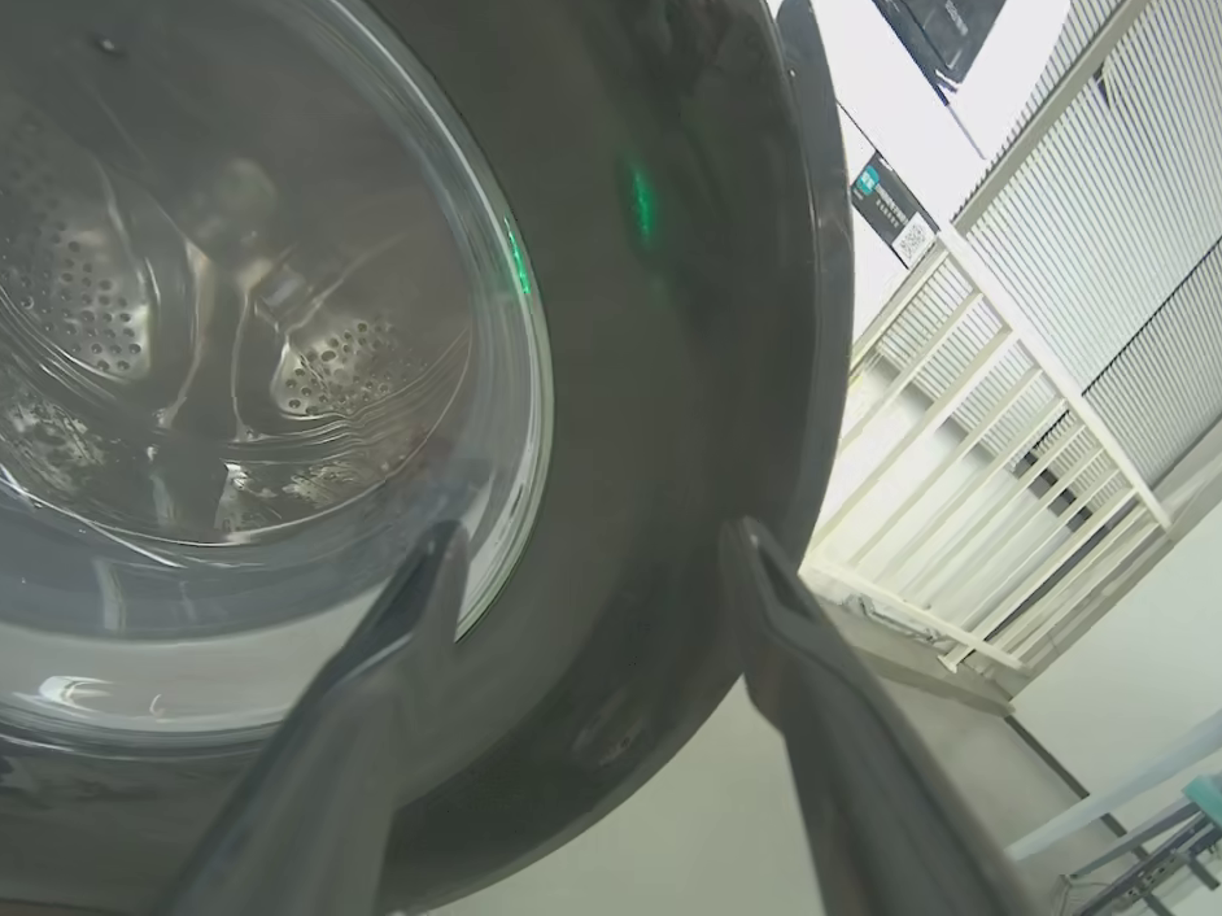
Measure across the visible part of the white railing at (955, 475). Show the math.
Actual span ≈ 87.0 cm
Edges: (835, 592), (1064, 370)
Span in pixels = √((1064 − 835)² + (592 − 370)²) = 319 px
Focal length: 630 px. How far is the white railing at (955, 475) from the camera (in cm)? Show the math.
Depth = focal length × actual span / span in pixels = 630 × 87.0 / 319 = 171.8 cm
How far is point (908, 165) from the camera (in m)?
0.311
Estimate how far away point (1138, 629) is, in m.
2.043
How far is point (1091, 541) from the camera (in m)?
2.034
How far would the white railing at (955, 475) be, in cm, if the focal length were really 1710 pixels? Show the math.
Depth = focal length × actual span / span in pixels = 1710 × 87.0 / 319 = 466.4 cm
